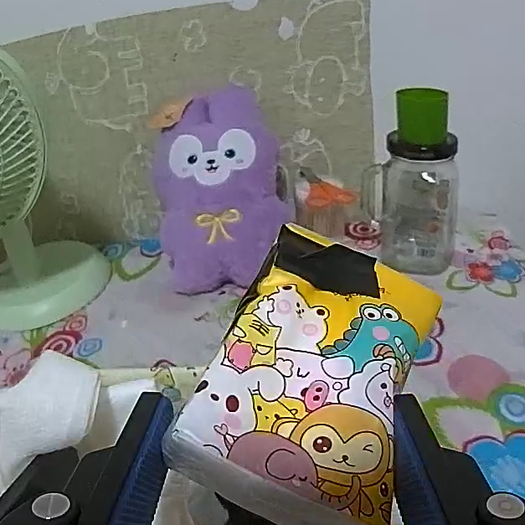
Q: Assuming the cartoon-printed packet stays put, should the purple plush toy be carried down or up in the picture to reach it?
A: down
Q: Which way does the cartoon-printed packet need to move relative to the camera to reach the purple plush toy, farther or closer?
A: farther
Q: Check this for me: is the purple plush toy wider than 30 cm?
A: No
